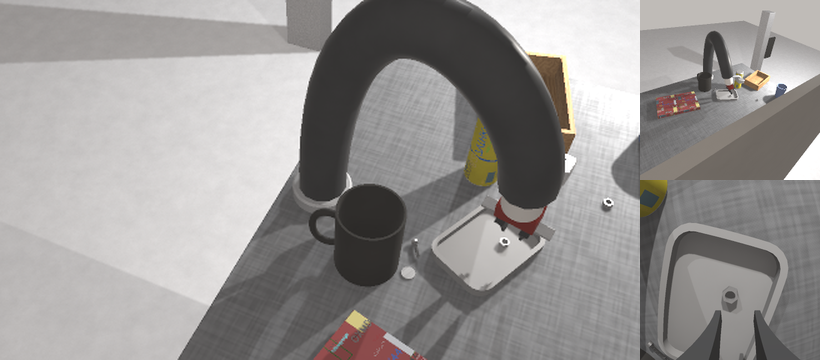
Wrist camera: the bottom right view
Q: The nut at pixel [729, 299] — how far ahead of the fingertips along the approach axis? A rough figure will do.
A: 3 centimeters.
